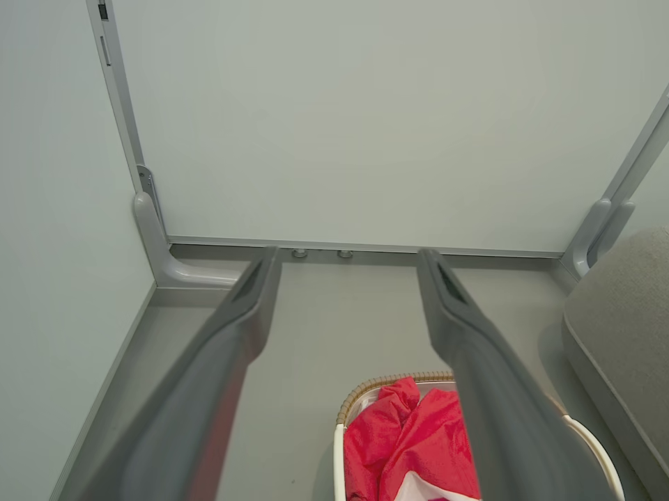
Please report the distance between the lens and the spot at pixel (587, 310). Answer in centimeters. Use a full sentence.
From the viewpoint of this photo, the spot at pixel (587, 310) is 54.7 centimeters away.
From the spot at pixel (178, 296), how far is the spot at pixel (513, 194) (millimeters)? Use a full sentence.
Between the spot at pixel (178, 296) and the spot at pixel (513, 194), the distance is 734 millimeters.
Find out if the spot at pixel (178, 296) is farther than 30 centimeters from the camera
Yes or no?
Yes
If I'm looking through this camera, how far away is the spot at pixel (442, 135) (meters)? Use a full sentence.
The spot at pixel (442, 135) has a depth from the camera of 0.621 meters.
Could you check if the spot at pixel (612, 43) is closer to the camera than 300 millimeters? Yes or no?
No
